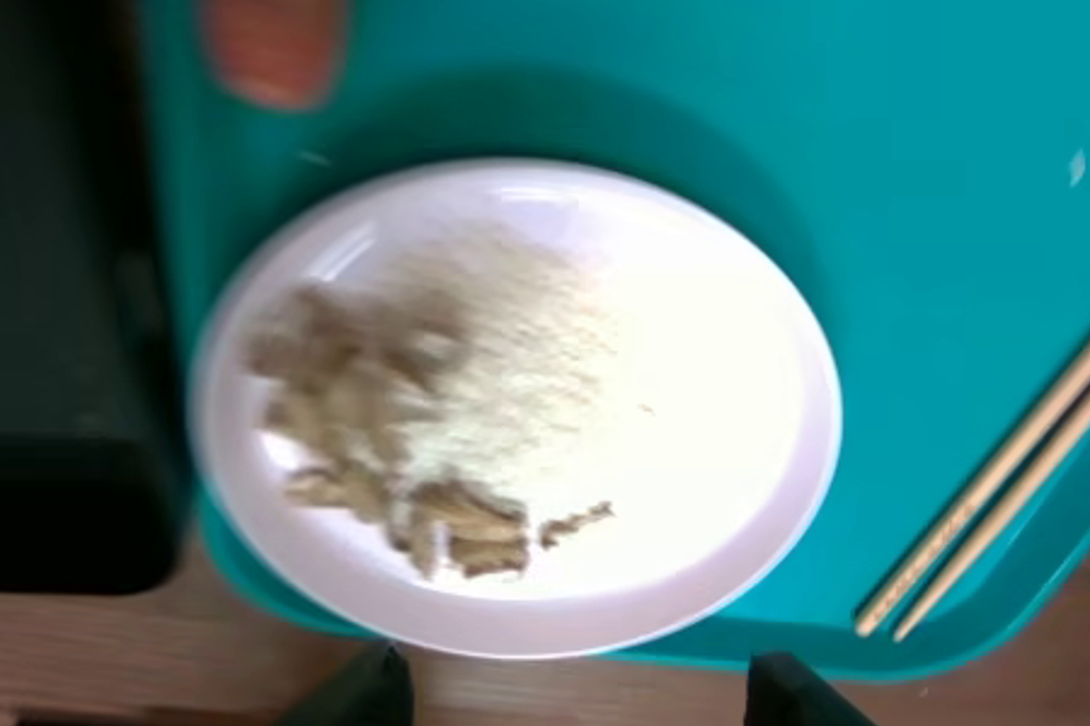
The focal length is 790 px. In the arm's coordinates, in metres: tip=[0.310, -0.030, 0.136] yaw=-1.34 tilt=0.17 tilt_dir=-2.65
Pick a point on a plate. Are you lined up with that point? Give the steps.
Plate: at (727, 470)
Going straight down, the gripper lands at: (557, 233)
Error right in the image ≈ 0.054 m
Error up in the image ≈ -0.084 m
Image right, in the arm's axes = (cos(yaw), sin(yaw)) = (cos(-1.34), sin(-1.34)) = (0.229, -0.973)
Image up, in the arm's axes = (-sin(yaw), cos(yaw)) = (0.973, 0.229)
Move = error right * image right + error up * image up = 0.054 * (0.229, -0.973) + (-0.084) * (0.973, 0.229) = (-0.069, -0.072) m
New position = tip + move = (0.310, -0.030) + (-0.069, -0.072) = (0.241, -0.102) m
Length of the move = sqrt((-0.069)^2 + (-0.072)^2) = 0.100 m
Lined up (within 0.02 m)? 0.100 >= 0.02, so no
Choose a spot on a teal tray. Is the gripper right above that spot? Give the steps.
Teal tray: at (957, 129)
Going straight down, the gripper lands at: (557, 233)
Error right in the image ≈ 0.101 m
Error up in the image ≈ 0.024 m
Image right, in the arm's axes = (cos(yaw), sin(yaw)) = (cos(-1.34), sin(-1.34)) = (0.229, -0.973)
Image up, in the arm's axes = (-sin(yaw), cos(yaw)) = (0.973, 0.229)
Move = error right * image right + error up * image up = 0.101 * (0.229, -0.973) + 0.024 * (0.973, 0.229) = (0.046, -0.093) m
New position = tip + move = (0.310, -0.030) + (0.046, -0.093) = (0.356, -0.123) m
Length of the move = sqrt(0.046^2 + (-0.093)^2) = 0.104 m
Lined up (within 0.02 m)? 0.104 >= 0.02, so no
